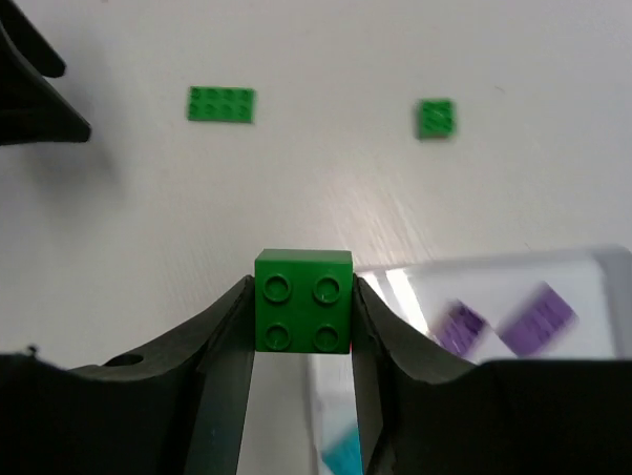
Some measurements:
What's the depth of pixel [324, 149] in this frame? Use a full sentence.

From the look of it, pixel [324, 149] is 15 inches from the camera.

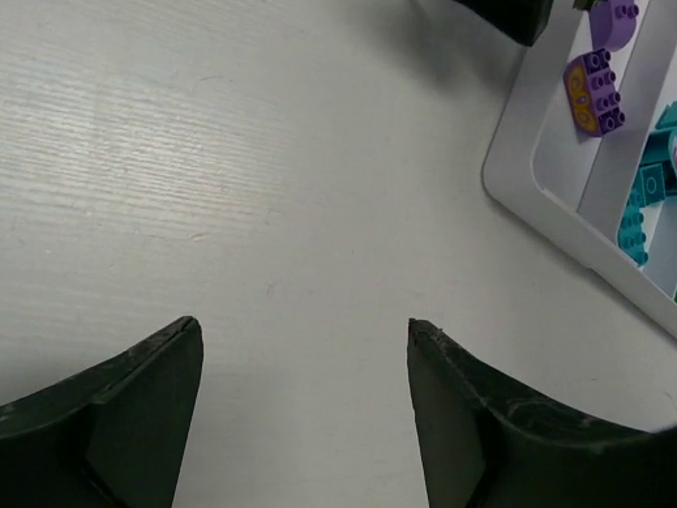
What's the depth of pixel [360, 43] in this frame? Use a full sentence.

From the look of it, pixel [360, 43] is 12 inches from the camera.

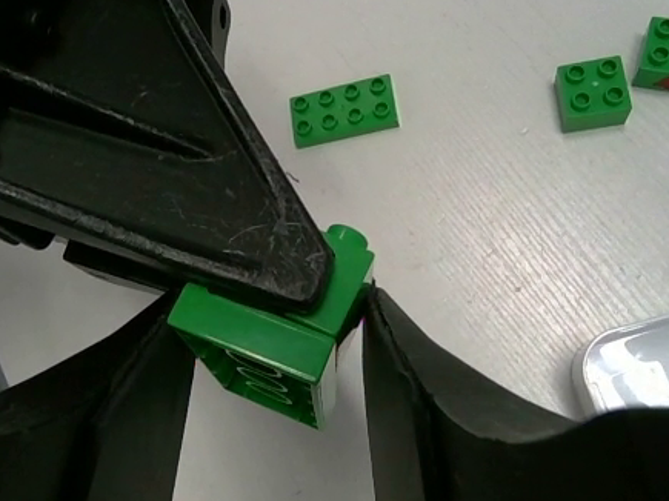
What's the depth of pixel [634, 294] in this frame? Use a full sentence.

From the look of it, pixel [634, 294] is 12 inches from the camera.

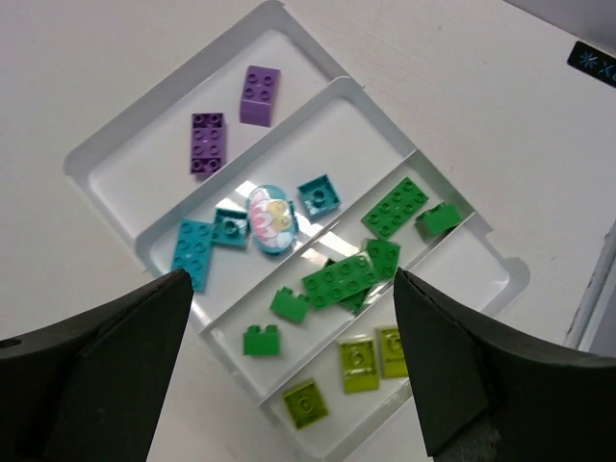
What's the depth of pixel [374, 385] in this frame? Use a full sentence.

From the look of it, pixel [374, 385] is 13 inches from the camera.

